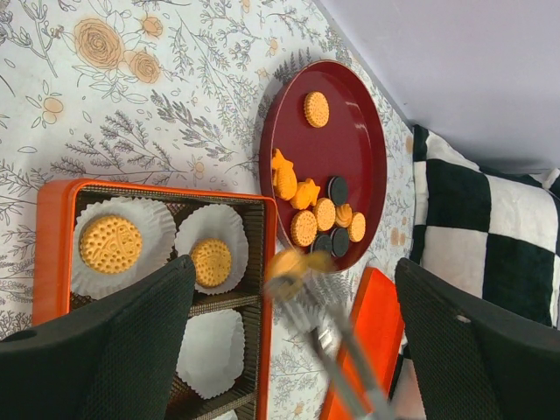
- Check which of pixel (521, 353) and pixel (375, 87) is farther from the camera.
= pixel (375, 87)
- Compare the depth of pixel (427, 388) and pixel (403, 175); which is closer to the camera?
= pixel (427, 388)
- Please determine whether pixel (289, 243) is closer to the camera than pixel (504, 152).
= Yes
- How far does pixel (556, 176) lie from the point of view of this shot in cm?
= 78.8
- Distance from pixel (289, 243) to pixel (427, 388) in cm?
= 37.0
